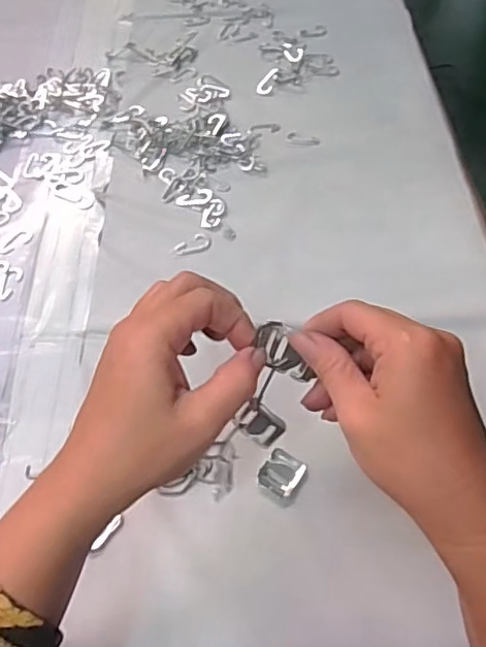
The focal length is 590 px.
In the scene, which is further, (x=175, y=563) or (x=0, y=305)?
(x=0, y=305)

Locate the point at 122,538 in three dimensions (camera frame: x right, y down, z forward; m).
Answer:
(-0.091, 0.161, 0.452)

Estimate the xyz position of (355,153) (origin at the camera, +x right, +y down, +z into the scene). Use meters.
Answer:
(0.127, -0.192, 0.663)

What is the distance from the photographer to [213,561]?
44.8cm

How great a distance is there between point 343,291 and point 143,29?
1.626 feet

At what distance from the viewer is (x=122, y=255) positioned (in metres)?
0.589

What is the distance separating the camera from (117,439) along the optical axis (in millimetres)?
262

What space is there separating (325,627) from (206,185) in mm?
429

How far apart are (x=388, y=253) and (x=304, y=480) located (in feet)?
0.805

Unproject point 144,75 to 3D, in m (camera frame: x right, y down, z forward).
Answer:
(-0.127, -0.321, 0.741)

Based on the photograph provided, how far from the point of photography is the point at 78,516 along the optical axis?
26.2 cm

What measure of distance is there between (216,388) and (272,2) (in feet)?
2.408

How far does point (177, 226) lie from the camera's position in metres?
0.611

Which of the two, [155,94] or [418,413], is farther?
[155,94]

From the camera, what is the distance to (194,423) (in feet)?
0.893

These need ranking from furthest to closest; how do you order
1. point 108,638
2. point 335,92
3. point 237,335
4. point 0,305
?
point 335,92, point 0,305, point 108,638, point 237,335

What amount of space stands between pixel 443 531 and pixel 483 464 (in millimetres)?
33

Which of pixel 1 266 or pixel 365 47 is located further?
pixel 365 47

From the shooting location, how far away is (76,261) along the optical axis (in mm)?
586

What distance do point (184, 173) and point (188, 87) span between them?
155mm

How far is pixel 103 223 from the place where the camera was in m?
0.611

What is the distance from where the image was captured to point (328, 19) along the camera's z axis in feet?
2.608

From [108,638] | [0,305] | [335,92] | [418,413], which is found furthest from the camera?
[335,92]
